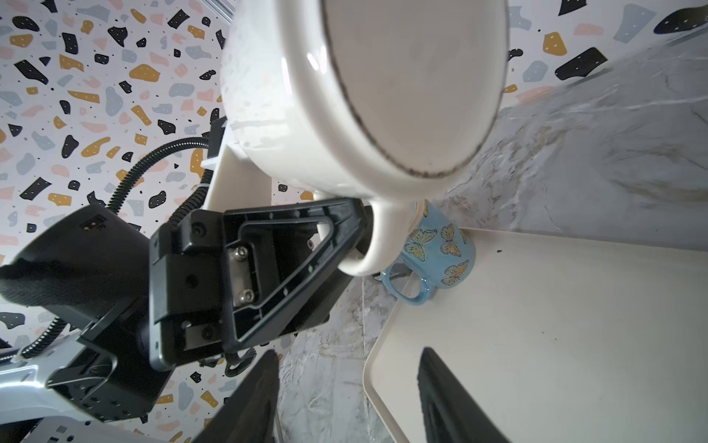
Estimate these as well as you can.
Input: Am I right that point x=216, y=29 is closer to the camera than point x=259, y=292, or not?
Output: No.
Input: In this picture, how far from the camera is point x=509, y=395? [cm]
Output: 23.2 cm.
Input: the depth at point x=543, y=212? [cm]
Output: 30.3 cm.
Input: Which one's further back, point x=330, y=381 or point x=629, y=104?
Output: Point x=330, y=381.
Input: What's the camera's distance to point x=322, y=32? [cm]
Output: 4.5 cm.
